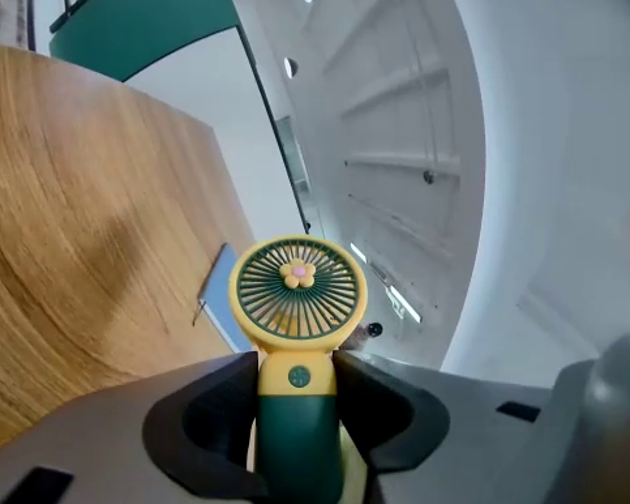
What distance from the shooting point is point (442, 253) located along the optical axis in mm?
3191

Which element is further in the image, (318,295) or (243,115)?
(243,115)

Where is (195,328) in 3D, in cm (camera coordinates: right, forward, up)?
(-14.9, 21.1, -9.6)

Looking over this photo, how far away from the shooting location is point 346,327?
0.097 m

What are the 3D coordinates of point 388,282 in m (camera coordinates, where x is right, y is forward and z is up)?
(1.944, 5.124, -0.803)

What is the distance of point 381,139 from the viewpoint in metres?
3.723

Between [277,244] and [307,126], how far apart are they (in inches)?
225.96

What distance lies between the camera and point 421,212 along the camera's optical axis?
3426 mm

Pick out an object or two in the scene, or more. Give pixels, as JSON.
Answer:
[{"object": "dark green handle", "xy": [296, 448]}]

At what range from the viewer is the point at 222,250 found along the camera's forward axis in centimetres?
38.5

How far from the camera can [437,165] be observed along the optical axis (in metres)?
2.722

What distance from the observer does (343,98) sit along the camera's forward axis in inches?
164.74

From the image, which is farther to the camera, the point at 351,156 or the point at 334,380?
the point at 351,156

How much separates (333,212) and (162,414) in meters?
6.159

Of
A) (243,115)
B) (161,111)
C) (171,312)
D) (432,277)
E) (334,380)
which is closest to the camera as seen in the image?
(334,380)

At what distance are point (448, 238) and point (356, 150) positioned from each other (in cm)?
305.9

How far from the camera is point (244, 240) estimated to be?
622 millimetres

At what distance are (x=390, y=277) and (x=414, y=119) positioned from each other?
3667 millimetres
